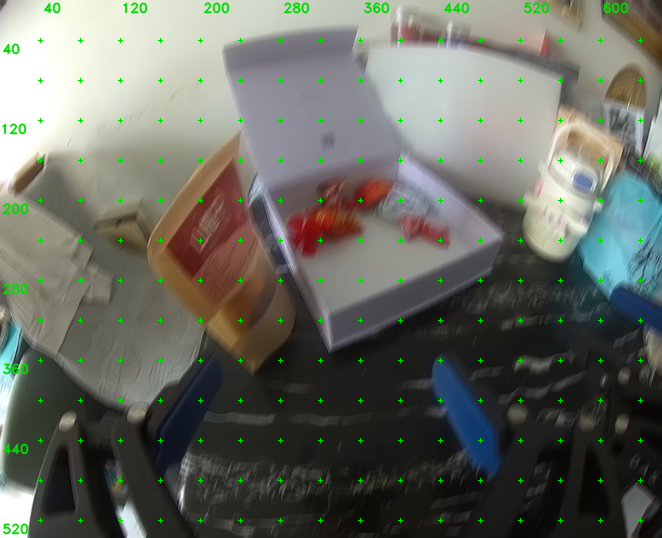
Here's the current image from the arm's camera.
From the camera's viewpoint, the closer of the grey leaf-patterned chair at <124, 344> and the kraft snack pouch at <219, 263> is the kraft snack pouch.
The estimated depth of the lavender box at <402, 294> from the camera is 0.25 m.
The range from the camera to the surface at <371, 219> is 0.39 m.
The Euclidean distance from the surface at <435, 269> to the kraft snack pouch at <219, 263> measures 0.19 m.
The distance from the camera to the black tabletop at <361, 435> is 0.21 m.
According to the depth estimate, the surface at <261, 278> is 0.23 m from the camera.
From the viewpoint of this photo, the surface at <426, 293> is 0.27 m away.
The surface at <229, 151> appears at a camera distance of 0.20 m.
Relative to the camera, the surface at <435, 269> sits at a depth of 0.25 m.
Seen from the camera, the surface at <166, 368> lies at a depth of 0.54 m.
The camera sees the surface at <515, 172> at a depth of 0.36 m.
